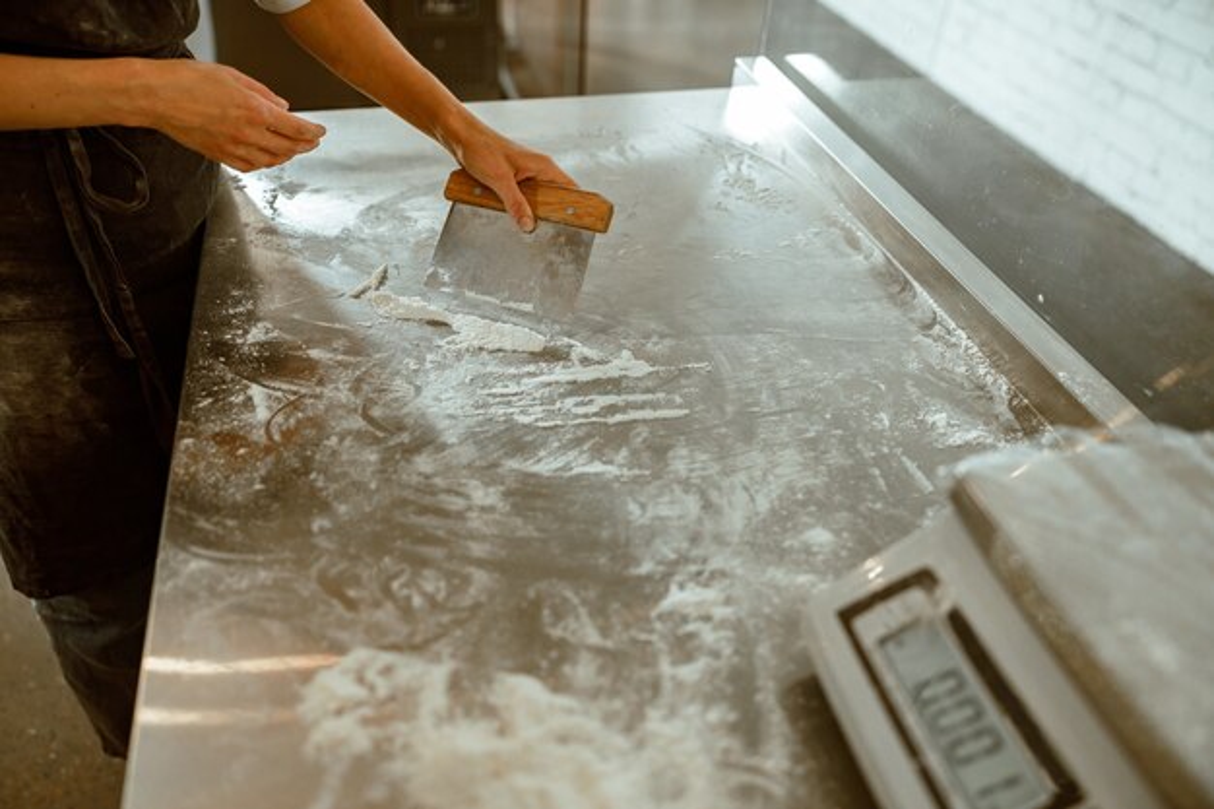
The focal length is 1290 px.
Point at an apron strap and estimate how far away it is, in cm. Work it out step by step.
Location: (107, 262)
Endpoints: (64, 130), (165, 449)
Size in the image = √((165 - 64)² + (449 - 130)²) = 335 px
Actual size ≈ 28.0 cm
Depth = focal length × actual size / size in the image = 1290 × 28.0 / 335 = 107.8 cm
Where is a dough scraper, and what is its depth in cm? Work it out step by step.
Location: (514, 251)
Endpoints: (435, 247), (606, 231)
Size in the image = √((606 - 435)² + (247 - 231)²) = 172 px
Actual size ≈ 15.5 cm
Depth = focal length × actual size / size in the image = 1290 × 15.5 / 172 = 116.2 cm
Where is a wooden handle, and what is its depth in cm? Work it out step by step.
Location: (540, 200)
Endpoints: (447, 185), (611, 212)
Size in the image = √((611 - 447)² + (212 - 185)²) = 166 px
Actual size ≈ 15.0 cm
Depth = focal length × actual size / size in the image = 1290 × 15.0 / 166 = 116.6 cm
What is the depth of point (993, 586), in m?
0.751
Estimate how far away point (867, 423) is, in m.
1.051
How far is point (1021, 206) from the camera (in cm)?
121.5
